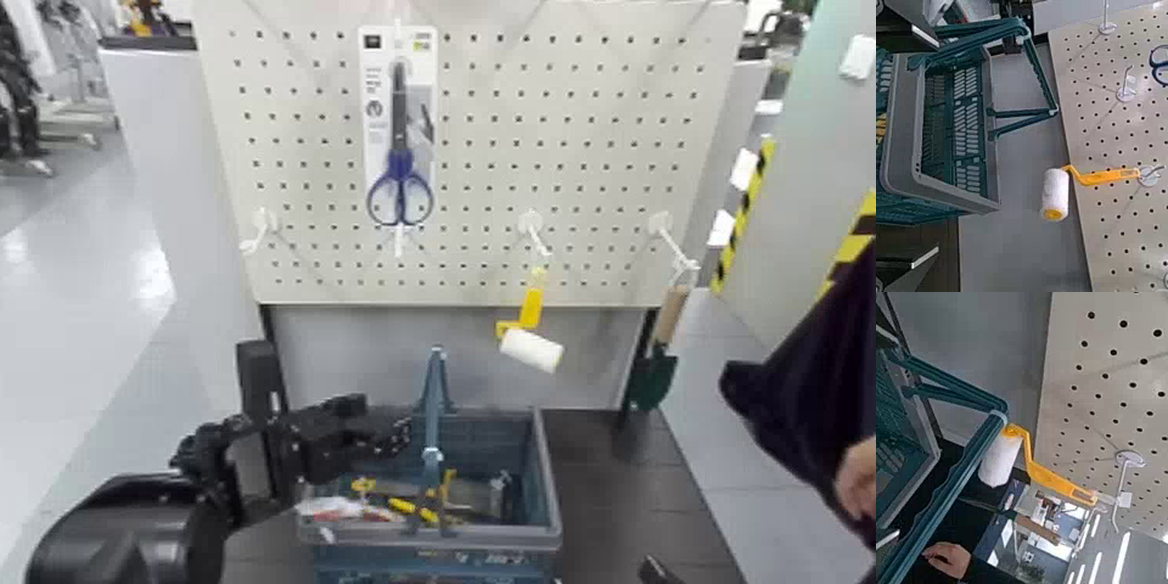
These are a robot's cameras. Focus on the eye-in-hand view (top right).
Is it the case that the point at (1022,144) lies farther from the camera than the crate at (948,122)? yep
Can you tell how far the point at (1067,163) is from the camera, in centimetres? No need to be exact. approximately 54 centimetres
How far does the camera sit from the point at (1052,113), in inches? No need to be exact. approximately 17 inches
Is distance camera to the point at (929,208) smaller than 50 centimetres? yep
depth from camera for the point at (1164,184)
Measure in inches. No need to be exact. approximately 17 inches
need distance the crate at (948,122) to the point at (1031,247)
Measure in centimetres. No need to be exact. approximately 28 centimetres
